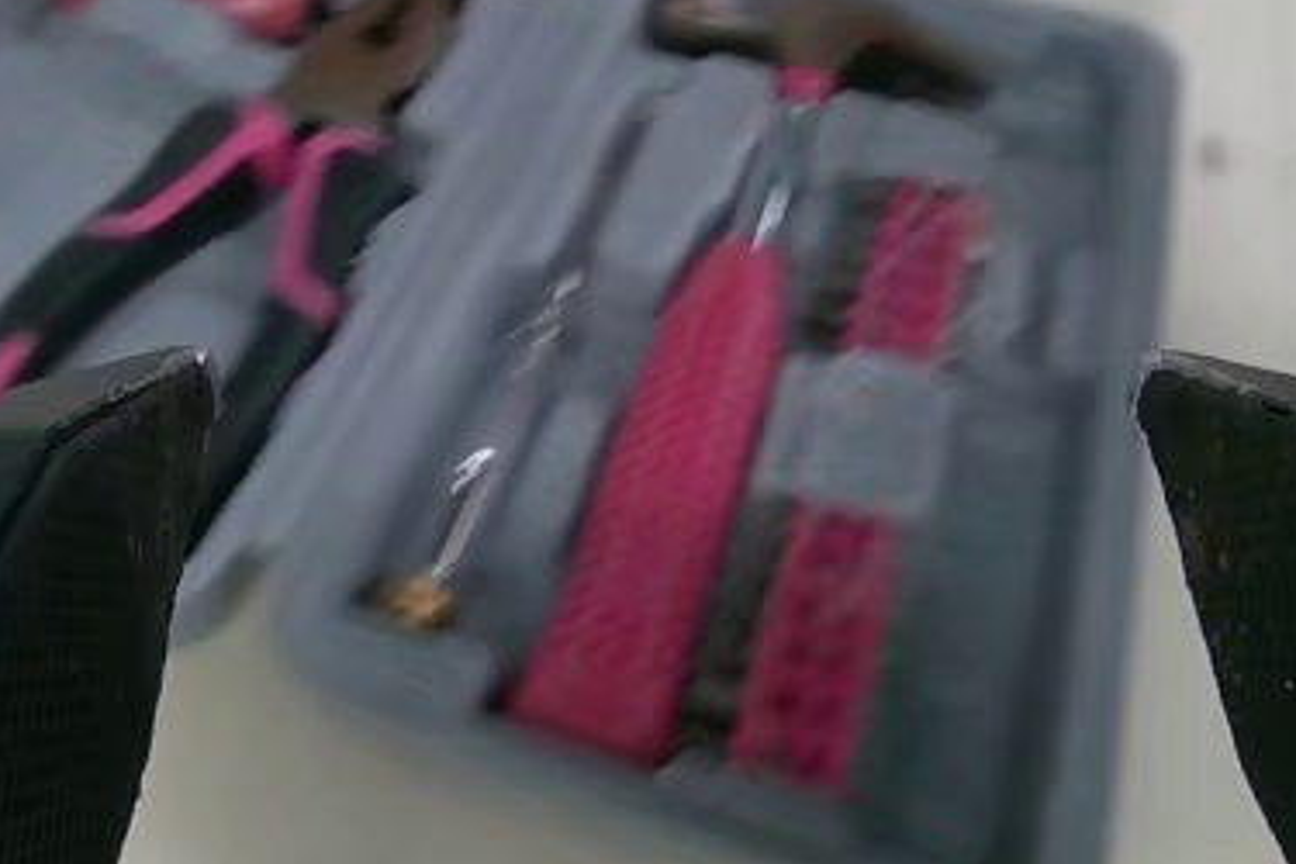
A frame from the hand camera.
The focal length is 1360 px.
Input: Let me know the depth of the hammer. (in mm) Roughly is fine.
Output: Close to 211 mm.
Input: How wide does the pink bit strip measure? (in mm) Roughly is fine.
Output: Probably around 17 mm.
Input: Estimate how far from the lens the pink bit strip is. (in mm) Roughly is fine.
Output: It's roughly 200 mm from the lens.
